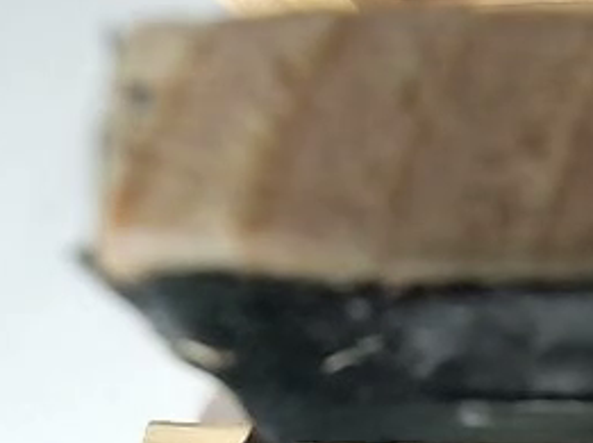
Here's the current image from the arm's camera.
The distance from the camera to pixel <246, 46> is 0.04 metres.
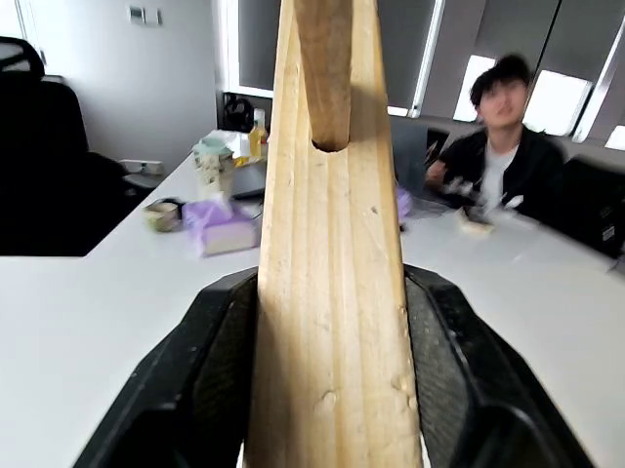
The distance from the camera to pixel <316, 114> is 0.09 metres.
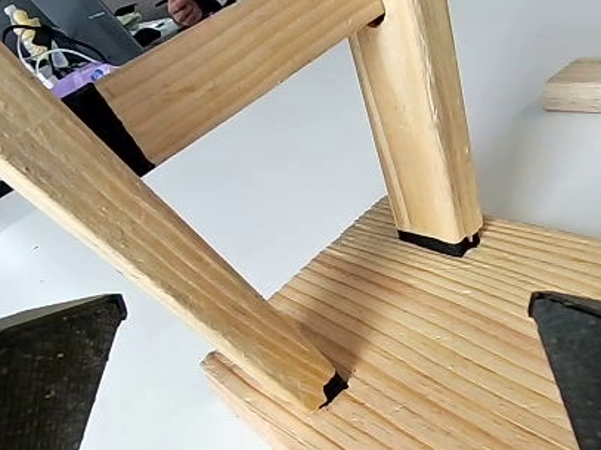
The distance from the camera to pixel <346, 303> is 0.19 metres.
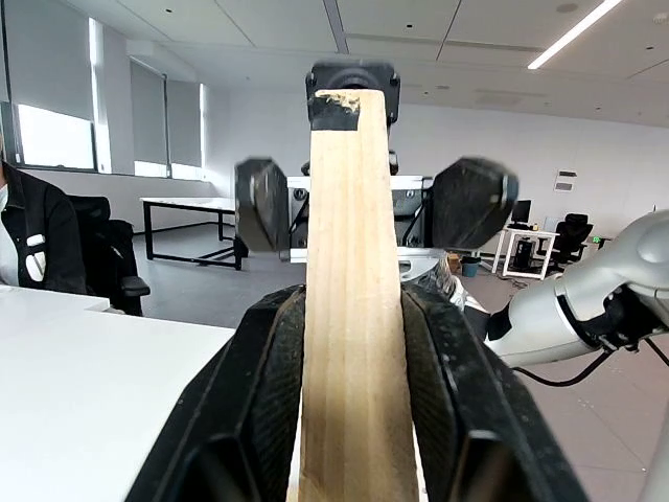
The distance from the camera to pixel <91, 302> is 0.73 metres.
